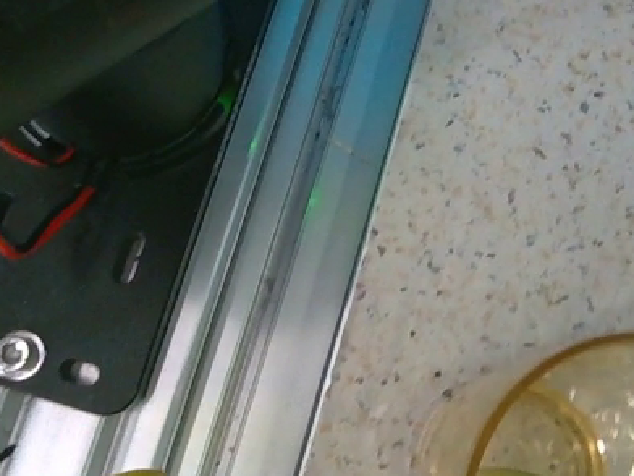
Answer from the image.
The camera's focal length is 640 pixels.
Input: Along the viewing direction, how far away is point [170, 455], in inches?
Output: ~7.2 in
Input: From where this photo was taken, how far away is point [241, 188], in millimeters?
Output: ~201 mm
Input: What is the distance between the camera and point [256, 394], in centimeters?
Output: ~18.7 cm
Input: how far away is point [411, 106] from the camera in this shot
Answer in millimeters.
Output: ~210 mm
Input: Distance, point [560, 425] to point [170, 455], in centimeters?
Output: ~11.5 cm
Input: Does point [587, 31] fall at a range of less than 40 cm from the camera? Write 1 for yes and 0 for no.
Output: 1
